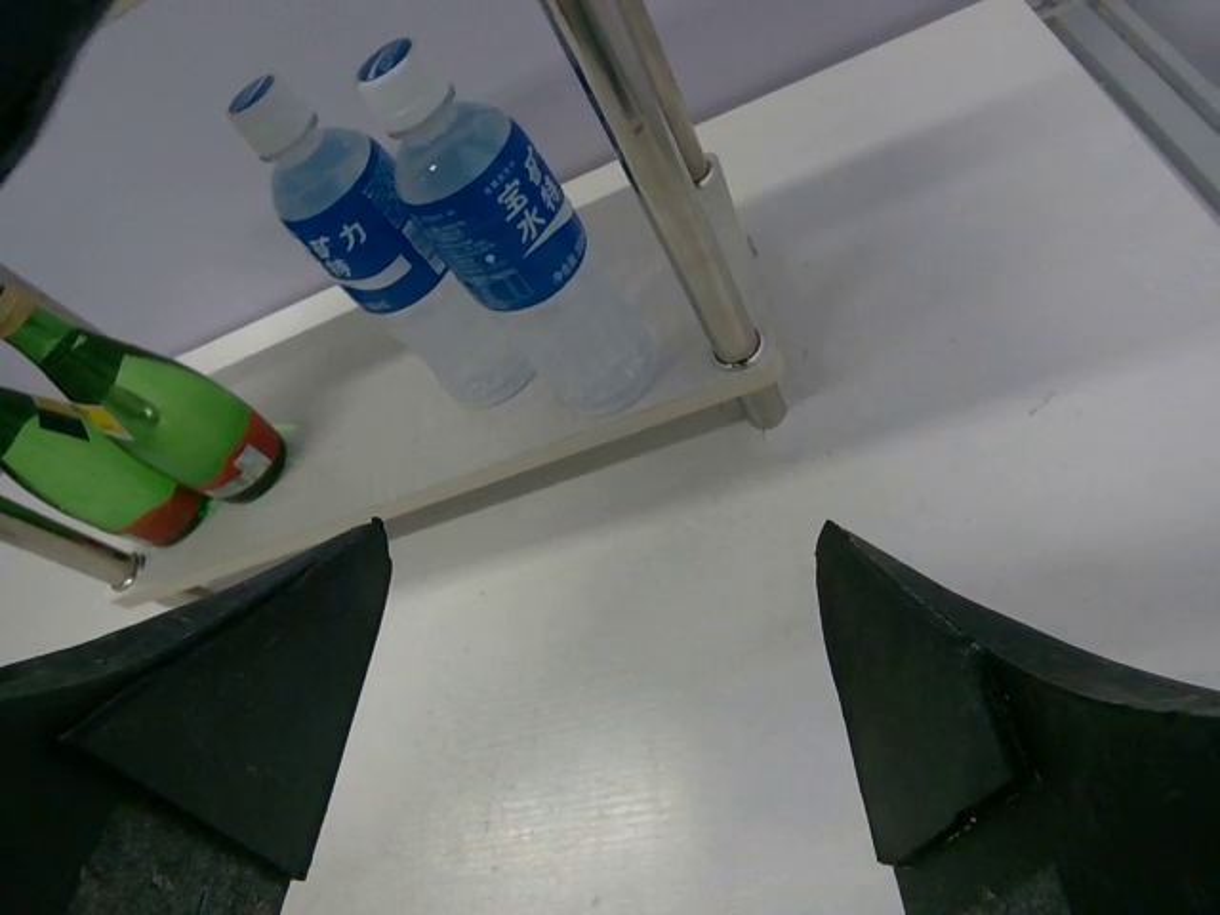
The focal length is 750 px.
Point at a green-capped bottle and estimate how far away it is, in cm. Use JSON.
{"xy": [166, 414], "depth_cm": 44.9}
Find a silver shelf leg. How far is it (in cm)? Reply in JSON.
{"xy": [607, 37], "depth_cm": 25.9}
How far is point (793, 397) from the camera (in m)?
0.459
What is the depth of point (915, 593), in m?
0.105
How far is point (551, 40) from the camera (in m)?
0.579
